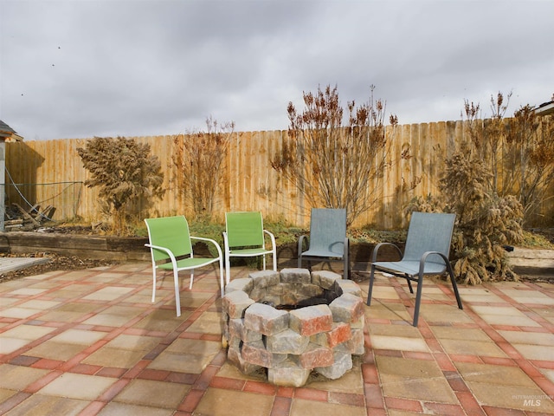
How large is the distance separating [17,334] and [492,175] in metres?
5.90

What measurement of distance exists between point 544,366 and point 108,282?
448 cm

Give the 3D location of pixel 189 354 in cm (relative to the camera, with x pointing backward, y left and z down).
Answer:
(-225, 63, 105)

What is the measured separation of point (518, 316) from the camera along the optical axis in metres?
2.95

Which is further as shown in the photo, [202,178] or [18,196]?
[18,196]

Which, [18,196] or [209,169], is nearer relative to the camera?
[209,169]

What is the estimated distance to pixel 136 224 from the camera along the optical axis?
6.61 meters

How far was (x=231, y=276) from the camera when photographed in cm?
444

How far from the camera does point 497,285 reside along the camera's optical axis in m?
3.92

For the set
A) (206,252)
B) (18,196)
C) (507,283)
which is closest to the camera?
(507,283)

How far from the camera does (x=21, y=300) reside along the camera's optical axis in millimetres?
3432

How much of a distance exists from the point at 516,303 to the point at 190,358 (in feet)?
10.9

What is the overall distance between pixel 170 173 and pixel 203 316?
14.8ft

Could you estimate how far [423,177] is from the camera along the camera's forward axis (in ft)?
18.7

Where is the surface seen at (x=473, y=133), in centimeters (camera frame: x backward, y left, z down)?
(-542, -341, -128)

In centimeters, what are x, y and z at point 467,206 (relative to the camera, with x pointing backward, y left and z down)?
(-450, -274, -2)

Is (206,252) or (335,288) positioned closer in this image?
(335,288)

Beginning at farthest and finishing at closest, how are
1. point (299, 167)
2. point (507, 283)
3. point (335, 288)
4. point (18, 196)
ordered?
point (18, 196) → point (299, 167) → point (507, 283) → point (335, 288)

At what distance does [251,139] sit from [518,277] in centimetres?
494

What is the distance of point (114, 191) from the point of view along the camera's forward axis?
225 inches

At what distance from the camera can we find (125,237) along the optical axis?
541cm

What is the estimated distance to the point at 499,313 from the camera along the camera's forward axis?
9.96 feet

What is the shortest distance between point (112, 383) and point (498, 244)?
4420 mm
